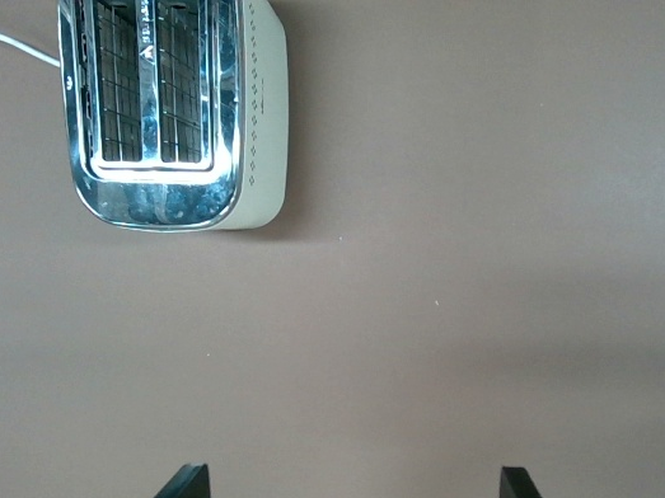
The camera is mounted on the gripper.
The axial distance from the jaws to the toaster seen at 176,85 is 12.1 in.
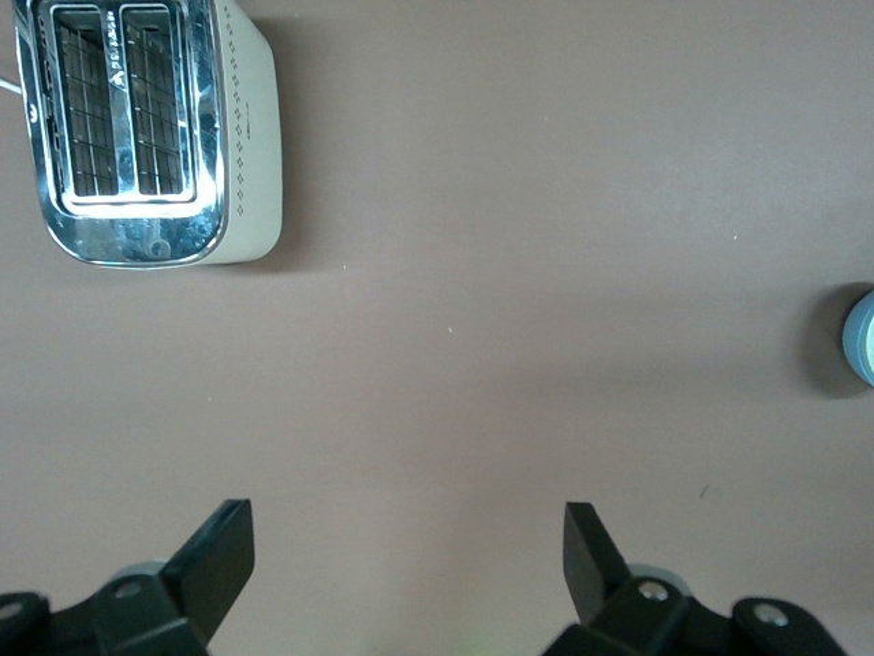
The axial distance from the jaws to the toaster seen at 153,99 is 11.8 in.
